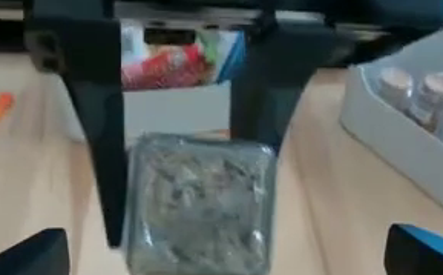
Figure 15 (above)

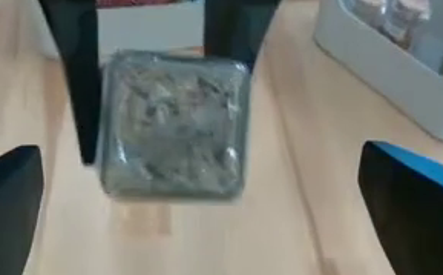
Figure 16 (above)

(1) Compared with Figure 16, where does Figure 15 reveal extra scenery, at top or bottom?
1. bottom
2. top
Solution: 2. top
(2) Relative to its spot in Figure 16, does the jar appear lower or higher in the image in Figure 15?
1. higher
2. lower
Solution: 2. lower
